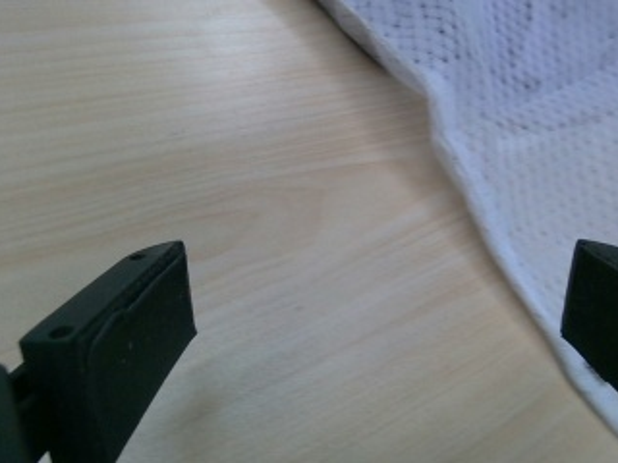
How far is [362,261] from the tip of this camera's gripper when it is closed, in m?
0.043

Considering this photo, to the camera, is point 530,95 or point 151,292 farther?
point 530,95

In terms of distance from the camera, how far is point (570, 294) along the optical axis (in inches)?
3.56

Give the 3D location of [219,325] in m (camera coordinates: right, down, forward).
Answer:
(-0.028, 0.030, 0.135)

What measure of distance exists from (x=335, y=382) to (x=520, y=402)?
64 mm

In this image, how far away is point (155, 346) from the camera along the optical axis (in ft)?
0.265

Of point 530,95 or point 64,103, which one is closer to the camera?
point 64,103

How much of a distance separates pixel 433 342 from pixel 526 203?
8.2cm

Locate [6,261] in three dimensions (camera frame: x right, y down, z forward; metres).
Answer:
(-0.096, 0.010, 0.138)

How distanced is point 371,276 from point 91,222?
0.099 m

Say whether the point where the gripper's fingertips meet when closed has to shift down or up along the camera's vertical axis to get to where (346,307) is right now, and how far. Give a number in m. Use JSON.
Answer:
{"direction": "down", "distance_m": 0.020}

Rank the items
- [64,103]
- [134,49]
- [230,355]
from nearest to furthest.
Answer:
[230,355] → [64,103] → [134,49]

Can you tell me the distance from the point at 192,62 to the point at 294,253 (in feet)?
0.345

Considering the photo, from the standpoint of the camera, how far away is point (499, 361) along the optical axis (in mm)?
143

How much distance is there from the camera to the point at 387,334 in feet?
0.465

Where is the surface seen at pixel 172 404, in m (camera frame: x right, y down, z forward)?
(-0.039, 0.050, 0.122)

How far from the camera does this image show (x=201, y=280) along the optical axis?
0.467 ft

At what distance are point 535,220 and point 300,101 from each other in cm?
11.8

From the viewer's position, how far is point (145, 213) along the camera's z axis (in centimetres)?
15.1

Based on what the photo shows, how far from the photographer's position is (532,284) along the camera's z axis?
16.0 centimetres

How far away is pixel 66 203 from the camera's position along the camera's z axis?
148 millimetres

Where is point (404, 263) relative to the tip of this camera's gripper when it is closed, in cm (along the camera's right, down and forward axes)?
(1.9, 0.6, 4.6)

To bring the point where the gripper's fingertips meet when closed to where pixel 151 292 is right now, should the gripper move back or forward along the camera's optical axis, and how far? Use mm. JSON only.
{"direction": "back", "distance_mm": 34}

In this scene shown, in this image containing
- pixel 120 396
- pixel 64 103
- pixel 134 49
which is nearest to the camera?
pixel 120 396

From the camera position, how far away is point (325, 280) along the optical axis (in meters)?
0.149

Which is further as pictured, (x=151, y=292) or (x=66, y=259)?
(x=66, y=259)
